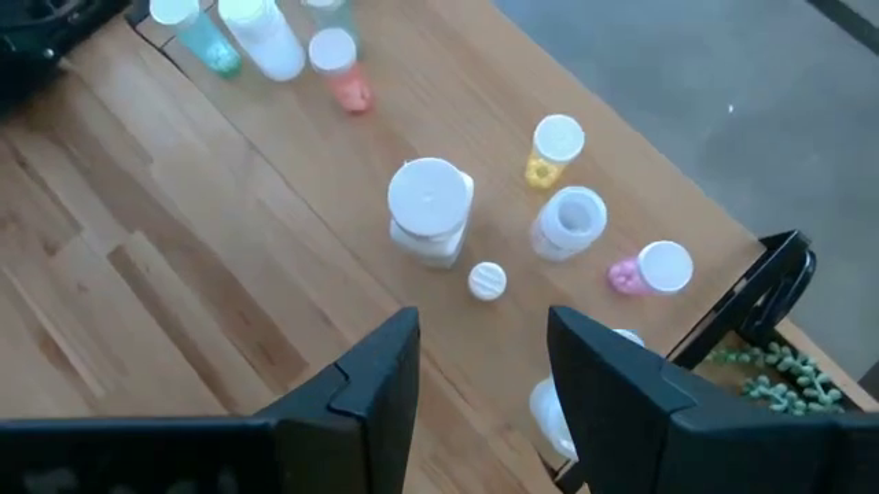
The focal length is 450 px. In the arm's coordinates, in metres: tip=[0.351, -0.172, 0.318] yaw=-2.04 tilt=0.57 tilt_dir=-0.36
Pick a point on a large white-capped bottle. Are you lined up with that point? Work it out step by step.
Large white-capped bottle: at (429, 210)
Spot straight below the gripper: (486, 334)
Offset right in the image ~ -0.027 m
Offset up in the image ~ 0.057 m
Image right, in the arm's axes = (cos(yaw), sin(yaw)) = (cos(-2.04), sin(-2.04)) = (-0.452, -0.892)
Image up, in the arm's axes = (-sin(yaw), cos(yaw)) = (0.892, -0.452)
Move = offset right * image right + offset up * image up = -0.027 * (-0.452, -0.892) + 0.057 * (0.892, -0.452) = (0.063, -0.002) m
Target = tip + move = (0.351, -0.172) + (0.063, -0.002) = (0.414, -0.174) m
Distance to move = sqrt(0.063**2 + (-0.002)**2) = 0.063 m
Lined up (within 0.02 m)? 0.063 >= 0.02, so no
